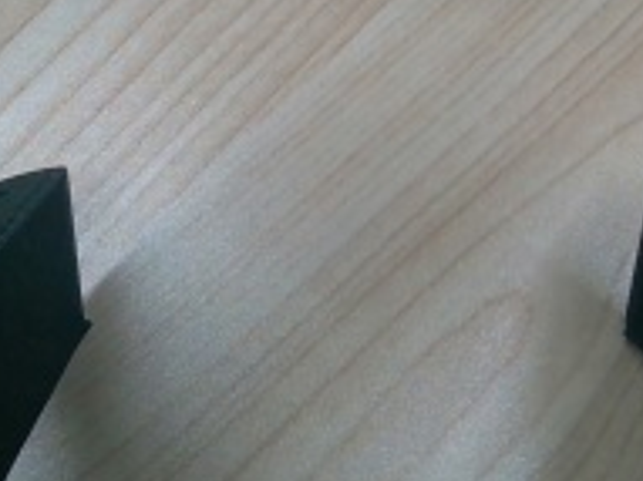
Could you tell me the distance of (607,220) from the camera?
0.110 m

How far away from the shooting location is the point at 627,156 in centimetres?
11.5

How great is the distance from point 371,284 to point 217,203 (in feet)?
0.085

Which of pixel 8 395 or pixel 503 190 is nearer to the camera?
pixel 8 395

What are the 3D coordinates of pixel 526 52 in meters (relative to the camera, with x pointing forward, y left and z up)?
(0.122, -0.034, 0.032)

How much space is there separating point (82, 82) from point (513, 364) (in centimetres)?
8.0

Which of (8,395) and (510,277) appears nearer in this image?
(8,395)

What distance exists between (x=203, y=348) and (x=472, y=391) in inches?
1.45

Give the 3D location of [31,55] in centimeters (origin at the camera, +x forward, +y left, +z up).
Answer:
(11.9, 4.8, 3.1)

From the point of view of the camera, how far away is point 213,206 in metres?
0.109

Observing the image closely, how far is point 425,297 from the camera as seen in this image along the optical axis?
104 millimetres

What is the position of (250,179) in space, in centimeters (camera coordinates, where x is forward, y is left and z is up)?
(11.1, 1.1, 0.9)

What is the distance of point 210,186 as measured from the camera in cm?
11.0

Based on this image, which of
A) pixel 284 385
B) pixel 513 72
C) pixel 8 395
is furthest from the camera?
pixel 513 72

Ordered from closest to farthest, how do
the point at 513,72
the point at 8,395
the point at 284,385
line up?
the point at 8,395
the point at 284,385
the point at 513,72

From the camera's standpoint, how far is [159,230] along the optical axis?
0.107 m

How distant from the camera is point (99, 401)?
0.319ft

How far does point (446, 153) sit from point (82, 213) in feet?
0.184

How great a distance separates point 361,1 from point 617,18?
4.4 cm

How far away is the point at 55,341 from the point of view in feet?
0.266

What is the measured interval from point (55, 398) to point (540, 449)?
6.4cm

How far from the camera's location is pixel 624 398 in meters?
0.100

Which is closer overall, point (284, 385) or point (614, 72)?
point (284, 385)
